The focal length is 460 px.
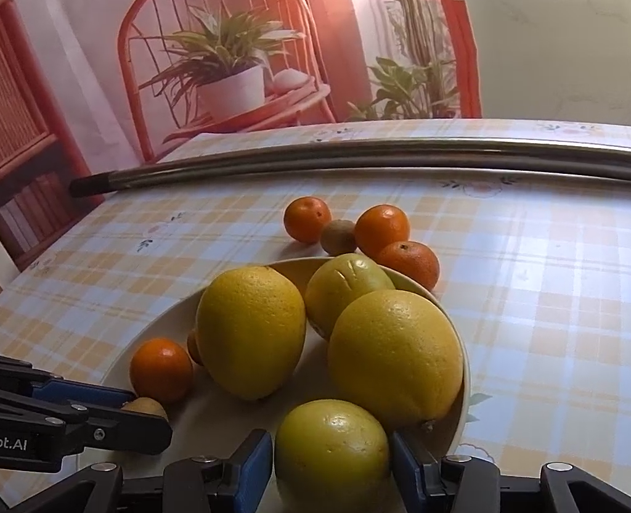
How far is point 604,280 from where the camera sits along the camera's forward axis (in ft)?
0.758

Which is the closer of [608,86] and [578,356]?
[578,356]

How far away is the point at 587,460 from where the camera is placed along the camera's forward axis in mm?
151

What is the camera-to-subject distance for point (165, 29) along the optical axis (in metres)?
0.748

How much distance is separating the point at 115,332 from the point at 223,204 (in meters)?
0.182

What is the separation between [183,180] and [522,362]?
1.505 ft

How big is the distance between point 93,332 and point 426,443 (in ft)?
0.924

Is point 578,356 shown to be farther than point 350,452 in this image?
Yes

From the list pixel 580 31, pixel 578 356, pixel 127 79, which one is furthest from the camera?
pixel 580 31

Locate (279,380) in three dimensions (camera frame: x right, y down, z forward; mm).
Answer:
(-17, 57, 206)

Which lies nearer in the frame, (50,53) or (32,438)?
(32,438)

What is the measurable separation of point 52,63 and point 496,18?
1154mm

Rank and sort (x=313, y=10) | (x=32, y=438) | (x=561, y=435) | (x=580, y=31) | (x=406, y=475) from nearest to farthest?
(x=406, y=475) → (x=32, y=438) → (x=561, y=435) → (x=313, y=10) → (x=580, y=31)

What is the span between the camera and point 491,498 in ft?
0.230

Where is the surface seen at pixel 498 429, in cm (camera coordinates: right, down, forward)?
(8.0, 7.3, 17.8)

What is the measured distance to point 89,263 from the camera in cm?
44.6

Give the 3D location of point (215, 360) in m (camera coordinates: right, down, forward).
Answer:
(-0.046, 0.047, 0.204)

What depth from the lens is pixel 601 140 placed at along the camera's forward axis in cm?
38.7

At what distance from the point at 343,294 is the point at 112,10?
757 millimetres

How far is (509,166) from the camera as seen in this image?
1.165 feet

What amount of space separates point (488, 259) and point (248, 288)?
0.157 m

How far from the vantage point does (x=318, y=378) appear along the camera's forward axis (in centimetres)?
22.2

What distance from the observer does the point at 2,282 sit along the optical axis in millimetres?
1068
